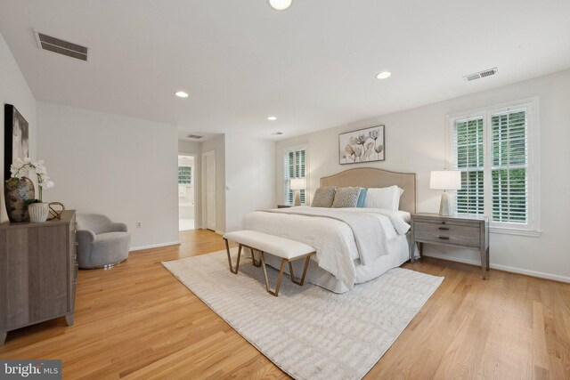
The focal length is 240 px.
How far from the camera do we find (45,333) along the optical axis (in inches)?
73.6

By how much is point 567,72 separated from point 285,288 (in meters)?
4.00

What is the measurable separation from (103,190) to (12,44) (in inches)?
93.9

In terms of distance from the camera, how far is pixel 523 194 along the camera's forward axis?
2.97 metres

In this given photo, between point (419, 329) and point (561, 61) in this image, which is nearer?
point (419, 329)

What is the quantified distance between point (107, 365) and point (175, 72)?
269cm

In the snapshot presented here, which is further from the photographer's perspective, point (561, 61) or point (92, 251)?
point (92, 251)

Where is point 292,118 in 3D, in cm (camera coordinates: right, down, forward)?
(14, -134, 449)

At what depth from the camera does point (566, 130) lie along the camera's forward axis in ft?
8.82

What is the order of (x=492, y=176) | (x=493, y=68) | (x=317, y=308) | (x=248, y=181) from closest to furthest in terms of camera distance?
(x=317, y=308) → (x=493, y=68) → (x=492, y=176) → (x=248, y=181)

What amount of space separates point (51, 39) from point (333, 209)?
3.54 m

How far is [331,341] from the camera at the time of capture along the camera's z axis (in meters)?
1.72

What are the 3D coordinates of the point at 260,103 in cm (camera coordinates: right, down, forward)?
(-38, -134, 369)

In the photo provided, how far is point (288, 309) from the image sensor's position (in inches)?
86.0

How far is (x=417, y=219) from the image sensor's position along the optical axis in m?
3.36

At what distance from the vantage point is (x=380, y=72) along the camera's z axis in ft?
8.87

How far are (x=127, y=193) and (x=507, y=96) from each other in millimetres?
5916

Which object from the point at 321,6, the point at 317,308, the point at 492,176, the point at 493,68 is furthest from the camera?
the point at 492,176

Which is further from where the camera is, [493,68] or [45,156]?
[45,156]

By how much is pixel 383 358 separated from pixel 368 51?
2535 mm

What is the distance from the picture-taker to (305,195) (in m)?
5.70

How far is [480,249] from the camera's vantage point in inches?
113

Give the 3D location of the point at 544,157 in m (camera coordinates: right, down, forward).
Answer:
(3.06, -0.38, 2.81)
